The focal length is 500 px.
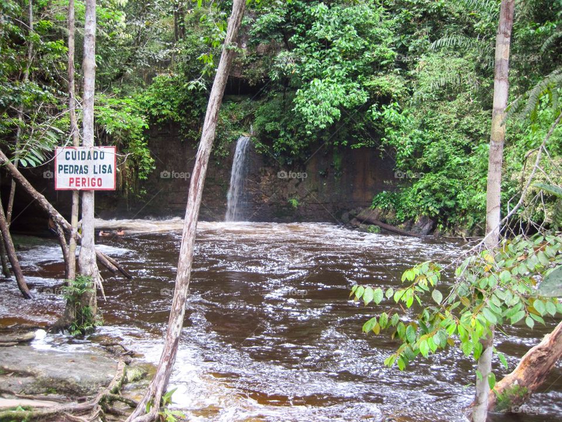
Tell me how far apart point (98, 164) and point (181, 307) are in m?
2.93

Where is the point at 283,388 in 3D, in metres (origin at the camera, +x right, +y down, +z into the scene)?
(0.02, 1.87, 5.22)

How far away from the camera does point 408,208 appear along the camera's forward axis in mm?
16094

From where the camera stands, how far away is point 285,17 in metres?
17.3

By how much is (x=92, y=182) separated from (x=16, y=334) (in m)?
2.07

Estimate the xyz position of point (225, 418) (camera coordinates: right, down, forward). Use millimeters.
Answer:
(-507, 1903, 4547)

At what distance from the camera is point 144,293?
343 inches

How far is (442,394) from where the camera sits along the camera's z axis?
5.19m

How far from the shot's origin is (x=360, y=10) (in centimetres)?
1559

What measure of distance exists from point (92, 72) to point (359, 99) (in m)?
10.7

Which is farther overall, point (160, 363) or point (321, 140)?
point (321, 140)

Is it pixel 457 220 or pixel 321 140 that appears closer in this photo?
pixel 457 220

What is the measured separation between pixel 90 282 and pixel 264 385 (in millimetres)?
2616

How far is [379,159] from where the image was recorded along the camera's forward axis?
1742cm

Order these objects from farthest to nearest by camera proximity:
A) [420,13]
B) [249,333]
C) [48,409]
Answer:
1. [420,13]
2. [249,333]
3. [48,409]

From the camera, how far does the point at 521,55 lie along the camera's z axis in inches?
421

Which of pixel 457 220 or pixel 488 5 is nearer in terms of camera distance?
pixel 488 5

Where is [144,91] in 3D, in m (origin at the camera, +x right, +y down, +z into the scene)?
(-5.08, -4.44, 18.50)

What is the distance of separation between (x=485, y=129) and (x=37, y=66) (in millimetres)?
11037

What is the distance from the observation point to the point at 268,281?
31.9 feet

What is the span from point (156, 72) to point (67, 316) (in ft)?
61.8

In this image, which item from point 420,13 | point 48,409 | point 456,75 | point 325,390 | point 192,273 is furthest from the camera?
point 420,13

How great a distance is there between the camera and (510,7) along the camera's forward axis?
12.2ft
